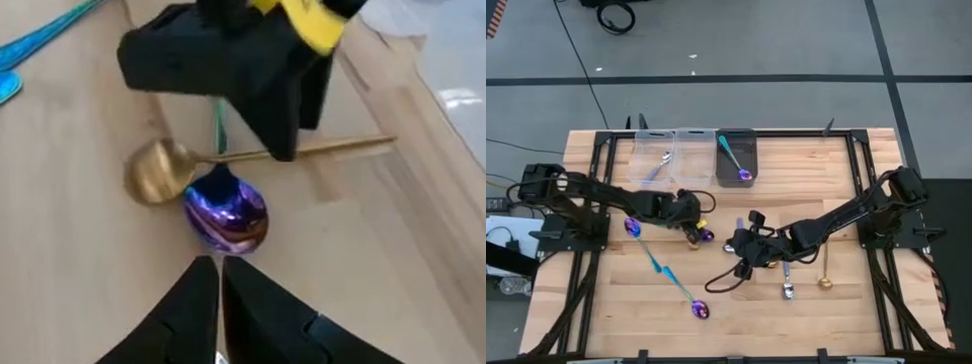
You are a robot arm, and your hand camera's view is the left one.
camera range to the gold spoon at pixel column 156, row 171 ... 25.9cm
measured depth of point column 369, row 171 ... 29.4cm
sensor-to-point column 398, row 22 distance ... 38.7cm
camera-to-purple-bowled spoon at pixel column 225, row 214 distance ... 22.9cm
depth of point column 244, row 229 ... 22.8cm
point column 251, row 244 depth ... 23.1cm
